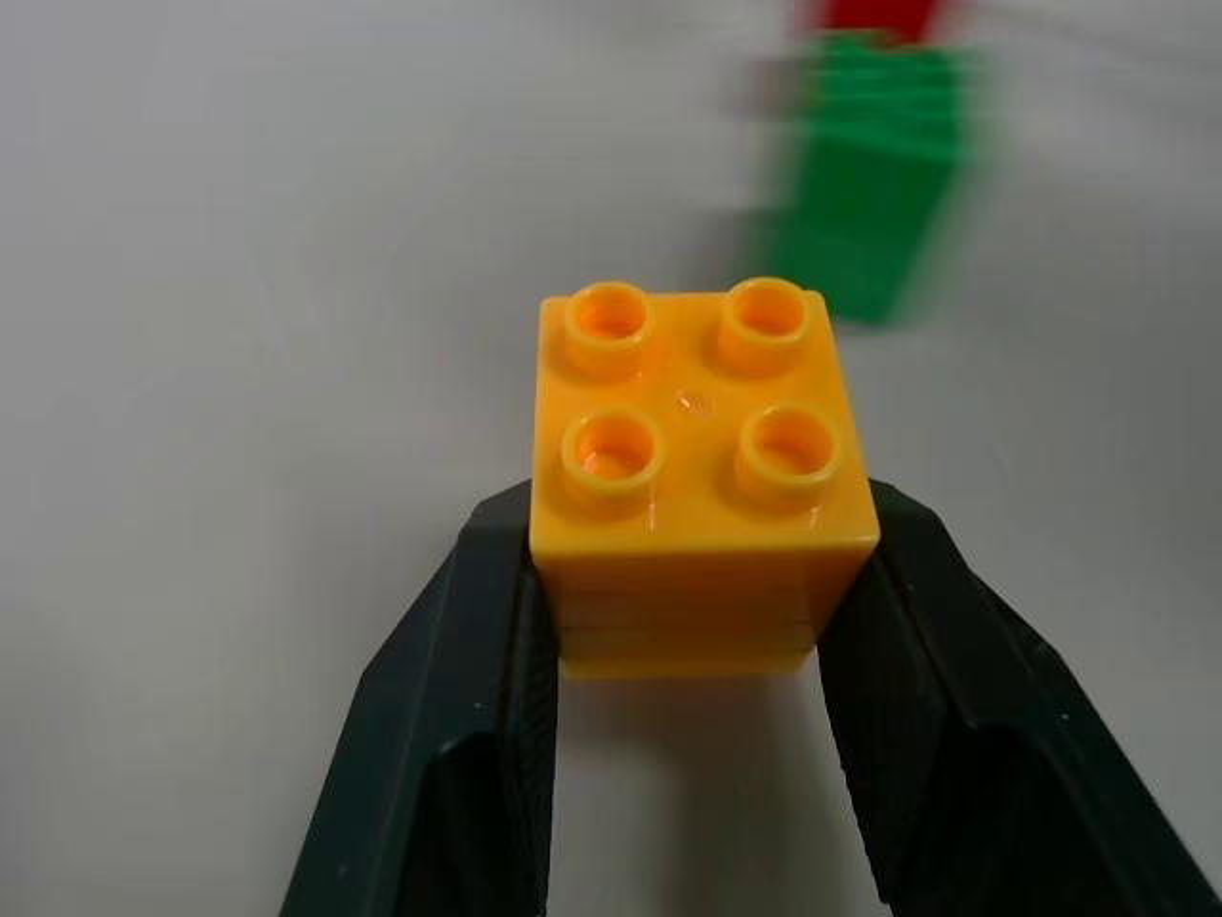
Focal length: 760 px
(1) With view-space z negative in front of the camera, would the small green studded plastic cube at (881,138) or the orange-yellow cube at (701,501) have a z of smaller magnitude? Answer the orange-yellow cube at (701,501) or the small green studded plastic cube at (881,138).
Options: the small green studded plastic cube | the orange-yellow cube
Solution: the orange-yellow cube
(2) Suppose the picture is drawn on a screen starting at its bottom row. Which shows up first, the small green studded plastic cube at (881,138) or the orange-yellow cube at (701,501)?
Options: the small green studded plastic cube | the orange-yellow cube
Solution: the orange-yellow cube
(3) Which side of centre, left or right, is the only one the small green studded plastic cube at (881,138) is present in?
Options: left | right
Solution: right
